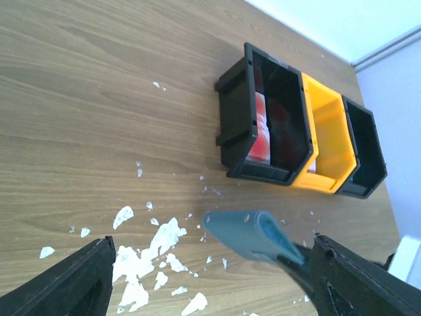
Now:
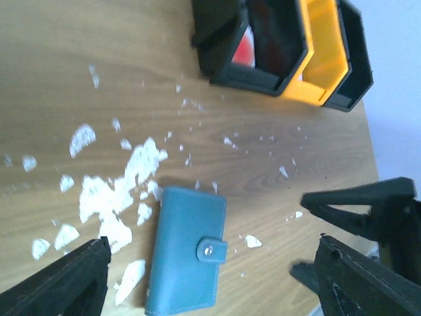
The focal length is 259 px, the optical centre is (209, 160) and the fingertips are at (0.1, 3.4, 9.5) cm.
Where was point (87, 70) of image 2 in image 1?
[135, 163]
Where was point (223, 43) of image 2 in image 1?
[240, 145]
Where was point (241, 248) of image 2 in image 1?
out of view
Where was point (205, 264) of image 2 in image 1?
out of view
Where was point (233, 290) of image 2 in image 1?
out of view
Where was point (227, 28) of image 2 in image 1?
[243, 135]
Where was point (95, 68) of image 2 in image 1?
[140, 162]
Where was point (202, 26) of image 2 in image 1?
[226, 130]
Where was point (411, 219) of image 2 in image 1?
out of view
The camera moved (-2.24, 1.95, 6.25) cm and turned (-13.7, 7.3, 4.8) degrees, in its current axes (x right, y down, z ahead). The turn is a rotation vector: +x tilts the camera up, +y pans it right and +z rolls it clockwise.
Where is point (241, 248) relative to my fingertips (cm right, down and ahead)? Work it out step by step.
In image 1: out of view, so can't triangulate
Estimated depth ~ 29.8 cm
Right of the camera = (x - centre x) * depth / focal length = (241 - 209) * 29.8 / 259 = 3.7 cm
Down from the camera = (y - centre y) * depth / focal length = (248 - 160) * 29.8 / 259 = 10.1 cm
From the fingertips = (right, down, depth) - fingertips = (3.7, 10.1, 29.8) - (0.1, 3.4, 9.5) = (3.6, 6.7, 20.3) cm
Between the fingers? no
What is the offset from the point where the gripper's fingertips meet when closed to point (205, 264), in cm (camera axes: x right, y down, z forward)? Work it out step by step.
In image 1: out of view, so can't triangulate
Estimated depth ~ 23.9 cm
Right of the camera = (x - centre x) * depth / focal length = (205 - 209) * 23.9 / 259 = -0.4 cm
Down from the camera = (y - centre y) * depth / focal length = (264 - 160) * 23.9 / 259 = 9.6 cm
From the fingertips = (right, down, depth) - fingertips = (-0.4, 9.6, 23.9) - (0.1, 3.4, 9.5) = (-0.5, 6.2, 14.4) cm
Between the fingers? no
